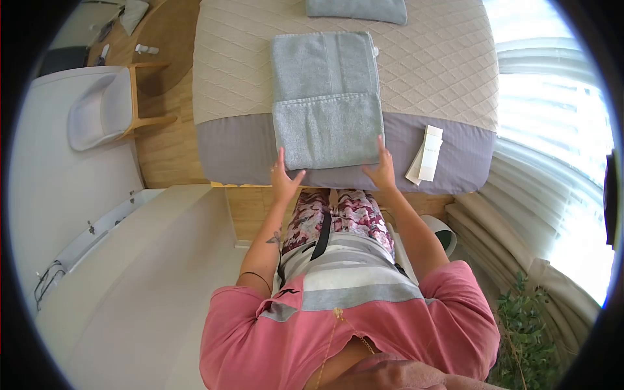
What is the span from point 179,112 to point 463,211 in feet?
7.138

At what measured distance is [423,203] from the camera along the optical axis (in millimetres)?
1286

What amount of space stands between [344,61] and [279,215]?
1.577 feet

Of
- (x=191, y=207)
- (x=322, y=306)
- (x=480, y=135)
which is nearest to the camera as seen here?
(x=322, y=306)

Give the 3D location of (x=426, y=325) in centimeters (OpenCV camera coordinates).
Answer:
(12.6, 14.0, 16.5)

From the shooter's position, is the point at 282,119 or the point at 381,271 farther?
the point at 282,119

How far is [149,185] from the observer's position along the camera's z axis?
4.283ft

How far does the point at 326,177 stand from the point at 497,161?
221.7 cm

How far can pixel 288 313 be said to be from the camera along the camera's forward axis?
236 millimetres

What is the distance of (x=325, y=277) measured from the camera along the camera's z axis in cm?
26.9

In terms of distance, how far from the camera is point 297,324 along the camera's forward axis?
0.207m

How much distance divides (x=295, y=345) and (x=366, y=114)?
22.07 inches

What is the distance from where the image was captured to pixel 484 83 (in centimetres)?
43.8

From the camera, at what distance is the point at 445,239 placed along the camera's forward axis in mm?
1118

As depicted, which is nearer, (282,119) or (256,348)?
(256,348)

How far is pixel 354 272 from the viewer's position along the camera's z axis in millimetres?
271

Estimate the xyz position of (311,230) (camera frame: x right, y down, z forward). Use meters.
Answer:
(-0.008, 0.090, 0.596)

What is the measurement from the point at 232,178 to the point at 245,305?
20.35 inches

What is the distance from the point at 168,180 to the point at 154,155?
25.3 centimetres

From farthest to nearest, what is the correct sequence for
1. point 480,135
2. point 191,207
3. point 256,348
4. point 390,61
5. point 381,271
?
point 191,207
point 480,135
point 390,61
point 381,271
point 256,348

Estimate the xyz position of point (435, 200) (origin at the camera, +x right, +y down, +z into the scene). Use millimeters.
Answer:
(860, 6, 1233)

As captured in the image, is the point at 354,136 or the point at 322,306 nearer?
the point at 322,306

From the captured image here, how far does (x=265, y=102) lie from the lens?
1.814 feet
